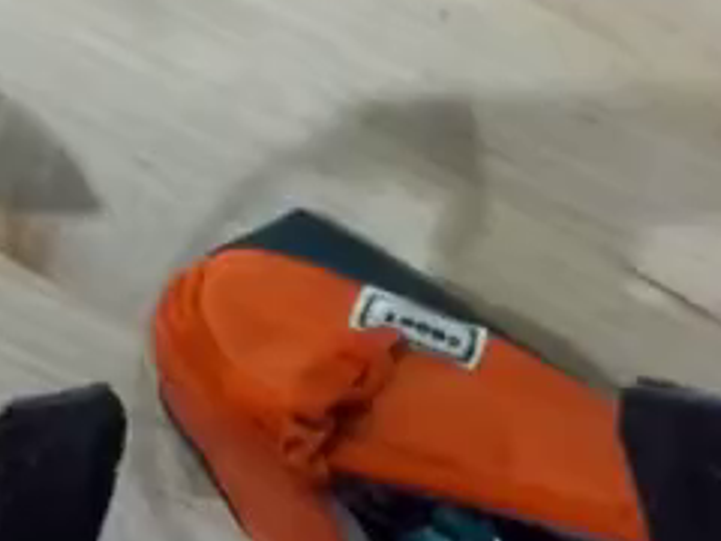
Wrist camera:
pixel (337,395) or pixel (193,241) nearer camera = Pixel (337,395)
sensor-to-bag at (410,398) distance = 265 mm
distance from camera to pixel (362,341) = 279 mm
pixel (319,437) distance from lens = 249 mm
pixel (37,154) range from camera = 347 mm
which nearer pixel (343,299) or pixel (310,455) = Pixel (310,455)
